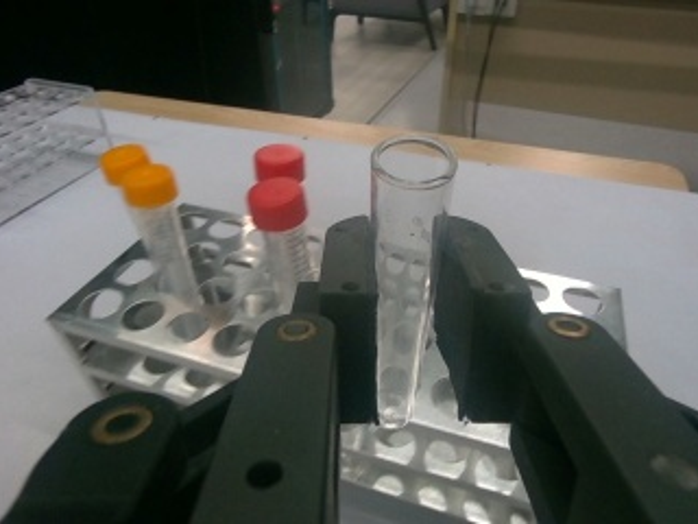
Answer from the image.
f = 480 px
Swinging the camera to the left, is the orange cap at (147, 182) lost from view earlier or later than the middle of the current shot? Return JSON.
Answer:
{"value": "later"}
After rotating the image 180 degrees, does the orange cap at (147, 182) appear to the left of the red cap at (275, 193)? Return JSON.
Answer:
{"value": "no"}
